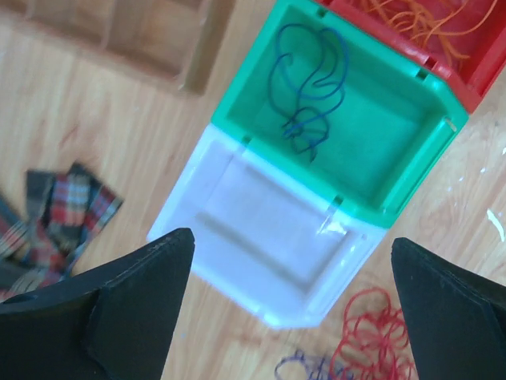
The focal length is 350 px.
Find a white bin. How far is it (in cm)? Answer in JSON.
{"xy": [263, 232], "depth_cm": 37.3}
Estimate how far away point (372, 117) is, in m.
0.337
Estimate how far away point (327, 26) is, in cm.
26.1
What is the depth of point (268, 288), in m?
0.339
